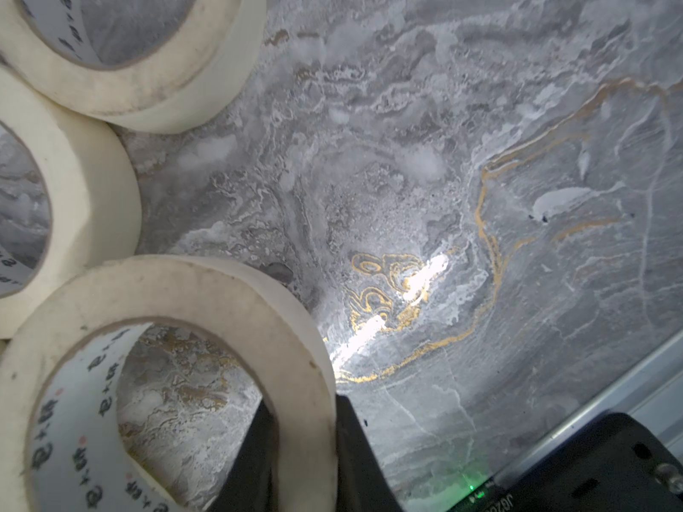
1. What's the depth of the point at x=221, y=423 in this frame? Answer in a sentence.
The z-distance from the camera to the point at x=221, y=423 is 17.3 centimetres.
2. What's the depth of the point at x=43, y=407 in this frame? Answer in a sentence.
The z-distance from the camera to the point at x=43, y=407 is 7.6 centimetres.
3. What's the depth of the point at x=486, y=204 in this frame? Answer in a sentence.
The z-distance from the camera to the point at x=486, y=204 is 15.8 centimetres.
4. What's the depth of the point at x=608, y=449 in this frame? Answer in a sentence.
The z-distance from the camera to the point at x=608, y=449 is 17.9 centimetres.
5. What's the depth of the point at x=608, y=76 in this frame? Answer in a sentence.
The z-distance from the camera to the point at x=608, y=76 is 14.9 centimetres.
6. What's the depth of the point at x=631, y=324 in this frame? Answer in a sentence.
The z-distance from the camera to the point at x=631, y=324 is 17.4 centimetres.
7. What's the distance to the point at x=469, y=21 from the camera position? Answer in a sentence.
Measured from the camera, the point at x=469, y=21 is 14.0 centimetres away.
